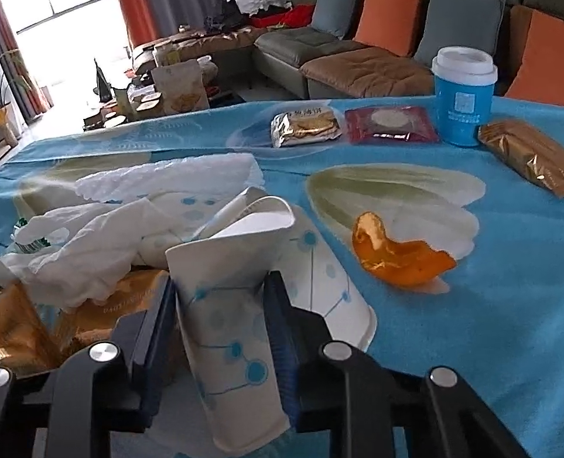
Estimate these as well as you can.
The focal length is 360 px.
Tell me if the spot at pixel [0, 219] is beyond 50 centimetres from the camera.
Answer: no
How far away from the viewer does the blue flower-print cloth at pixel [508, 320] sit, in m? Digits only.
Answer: 0.158
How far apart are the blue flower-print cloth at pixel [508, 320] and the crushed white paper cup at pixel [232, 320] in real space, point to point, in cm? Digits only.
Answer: 14.4
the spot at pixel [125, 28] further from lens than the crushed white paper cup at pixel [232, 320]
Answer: yes
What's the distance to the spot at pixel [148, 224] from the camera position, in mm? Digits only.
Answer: 168
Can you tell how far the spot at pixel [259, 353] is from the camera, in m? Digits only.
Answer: 0.119
